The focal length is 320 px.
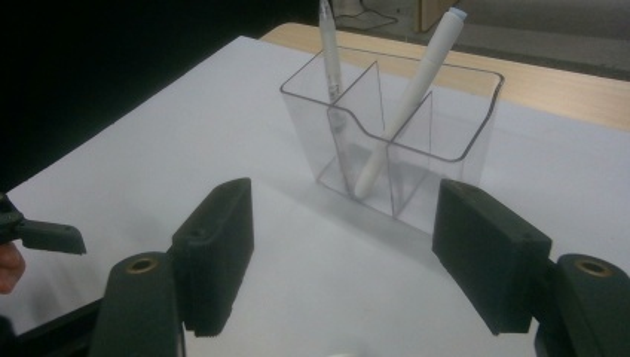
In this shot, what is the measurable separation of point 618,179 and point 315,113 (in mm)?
226

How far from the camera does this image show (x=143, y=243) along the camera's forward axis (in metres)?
0.299

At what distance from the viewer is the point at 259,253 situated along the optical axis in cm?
26.3

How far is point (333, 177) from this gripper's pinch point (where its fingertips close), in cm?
15.6

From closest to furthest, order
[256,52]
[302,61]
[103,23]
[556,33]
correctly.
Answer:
[302,61] → [256,52] → [103,23] → [556,33]

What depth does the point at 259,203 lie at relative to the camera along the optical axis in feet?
0.980

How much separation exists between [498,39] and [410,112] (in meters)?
1.630

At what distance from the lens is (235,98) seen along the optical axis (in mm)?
423

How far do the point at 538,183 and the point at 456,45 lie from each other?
1542 millimetres

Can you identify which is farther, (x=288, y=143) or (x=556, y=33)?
(x=556, y=33)

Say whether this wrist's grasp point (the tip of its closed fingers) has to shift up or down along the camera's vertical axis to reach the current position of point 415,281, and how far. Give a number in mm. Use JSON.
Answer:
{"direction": "down", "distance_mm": 64}

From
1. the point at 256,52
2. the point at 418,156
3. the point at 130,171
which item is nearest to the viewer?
the point at 418,156

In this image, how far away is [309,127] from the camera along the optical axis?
23.3cm

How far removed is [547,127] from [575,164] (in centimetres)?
4.4

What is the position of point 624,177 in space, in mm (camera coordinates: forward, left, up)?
(234, -226, 1)

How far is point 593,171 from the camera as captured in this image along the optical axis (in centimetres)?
24.2

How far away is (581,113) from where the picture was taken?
305 millimetres

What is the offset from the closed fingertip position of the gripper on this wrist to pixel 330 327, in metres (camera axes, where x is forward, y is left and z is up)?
(0.101, -0.002, -0.092)

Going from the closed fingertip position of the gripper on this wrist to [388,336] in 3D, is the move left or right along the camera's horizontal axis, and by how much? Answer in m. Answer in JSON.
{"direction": "right", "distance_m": 0.038}

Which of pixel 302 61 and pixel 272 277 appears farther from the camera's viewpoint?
pixel 302 61

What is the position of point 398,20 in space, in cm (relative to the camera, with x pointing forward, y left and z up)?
(179.5, -47.0, 88.3)

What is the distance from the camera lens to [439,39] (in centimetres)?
18.5

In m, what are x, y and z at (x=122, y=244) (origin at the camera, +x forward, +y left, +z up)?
(0.304, 0.181, -0.063)

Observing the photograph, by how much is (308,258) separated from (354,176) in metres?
0.072

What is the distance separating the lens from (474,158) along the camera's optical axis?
192mm

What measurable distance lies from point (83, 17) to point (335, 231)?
885mm

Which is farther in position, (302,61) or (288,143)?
(302,61)
